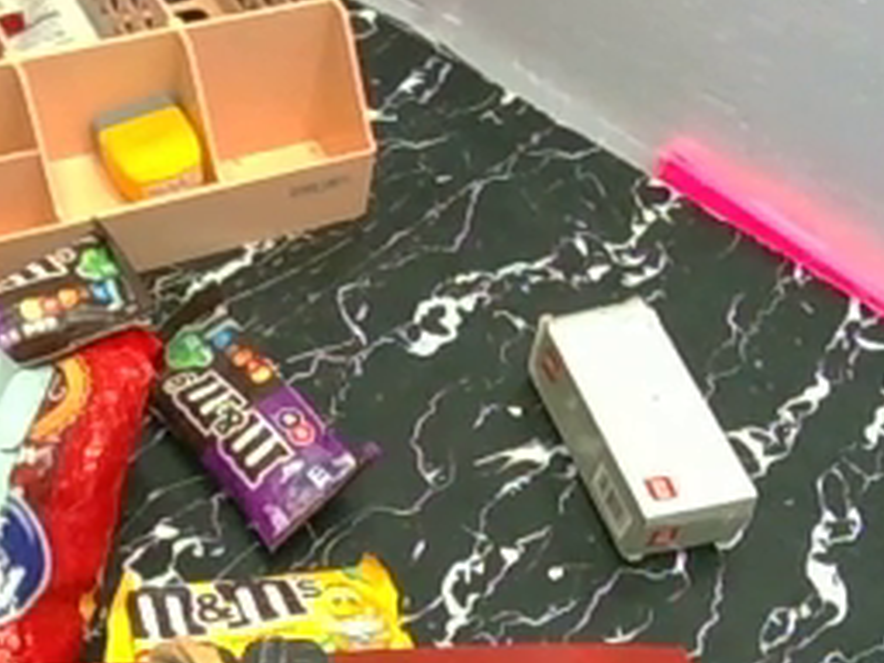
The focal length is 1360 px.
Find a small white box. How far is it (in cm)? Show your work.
Pixel: (654, 460)
Endpoints: (576, 317), (700, 544)
Span in the image = sqrt((700 - 576)**2 + (544 - 317)**2) = 259 px
True span ~ 11.9 cm
Depth = focal length * true span / span in the image = 1360 * 11.9 / 259 = 62.5 cm
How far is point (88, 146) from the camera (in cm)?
66.0
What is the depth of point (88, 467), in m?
0.51
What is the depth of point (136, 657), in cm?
49.7
